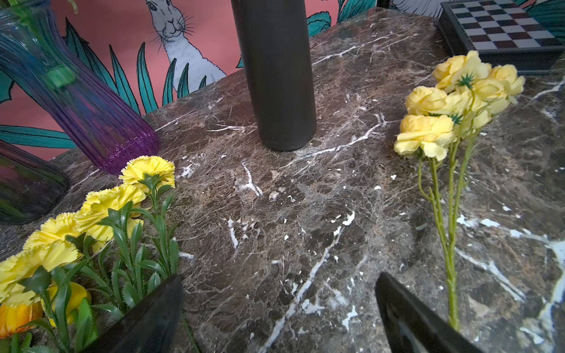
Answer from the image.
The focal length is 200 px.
1. How much left-right adjustment before the fingers are lined up with the yellow flower @ 154,166?
Left: 0.18 m.
2. find the forward offset of the black cylinder @ 271,27 from the fingertips along the gripper's pointing direction
0.18 m.
3. Alignment to the black cylinder @ 271,27, two components please: lateral and vertical.
Left: 0.01 m, up: 0.12 m.
